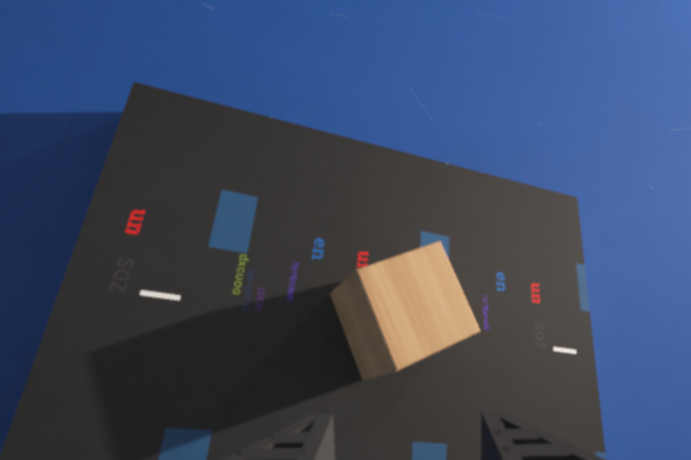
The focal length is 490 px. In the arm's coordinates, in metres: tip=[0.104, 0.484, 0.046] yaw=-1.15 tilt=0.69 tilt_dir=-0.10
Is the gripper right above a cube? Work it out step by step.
Cube: at (402, 310)
Spot straight below the gripper: (308, 434)
Error right in the image ≈ 0.022 m
Error up in the image ≈ 0.039 m
Image right, in the arm's axes = (cos(yaw), sin(yaw)) = (cos(-1.15), sin(-1.15)) = (0.408, -0.913)
Image up, in the arm's axes = (-sin(yaw), cos(yaw)) = (0.913, 0.408)
Move = error right × image right + error up × image up = 0.022 × (0.408, -0.913) + 0.039 × (0.913, 0.408) = (0.045, -0.004) m
Goal = tip + move = (0.104, 0.484) + (0.045, -0.004) = (0.149, 0.480) m
Distance to move = √(0.045² + (-0.004)²) = 0.045 m
Lined up (within 0.02 m)? 0.045 ≥ 0.02, so no
